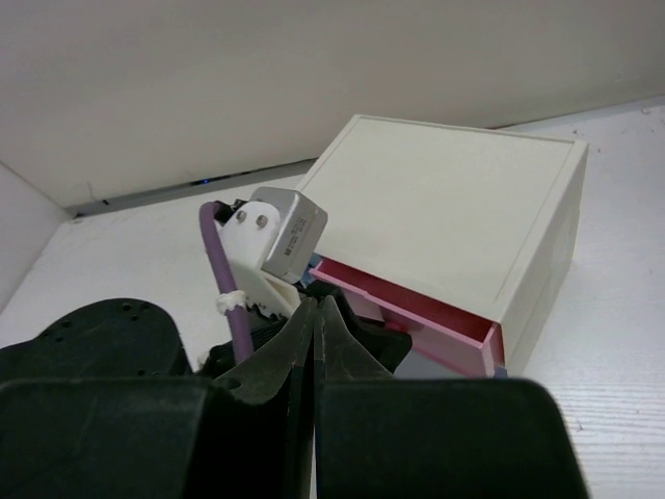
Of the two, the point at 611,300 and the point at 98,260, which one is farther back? the point at 98,260
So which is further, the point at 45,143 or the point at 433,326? the point at 45,143
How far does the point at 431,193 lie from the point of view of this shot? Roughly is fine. 13 inches
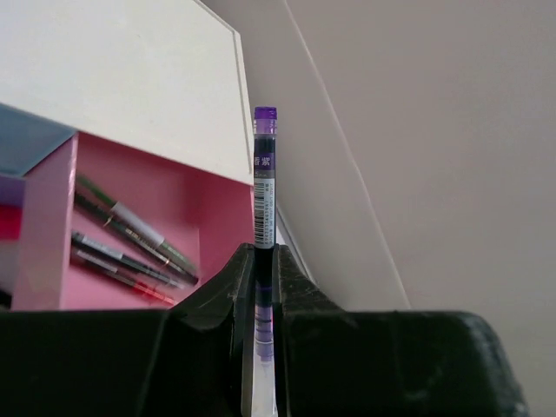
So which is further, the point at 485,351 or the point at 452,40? the point at 452,40
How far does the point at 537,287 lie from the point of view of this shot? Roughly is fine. 20 inches
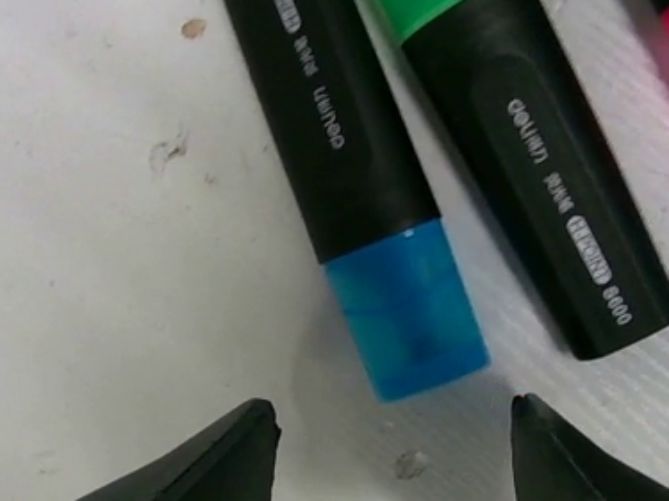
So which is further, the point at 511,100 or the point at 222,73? the point at 222,73
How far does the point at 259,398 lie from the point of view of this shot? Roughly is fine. 6 inches
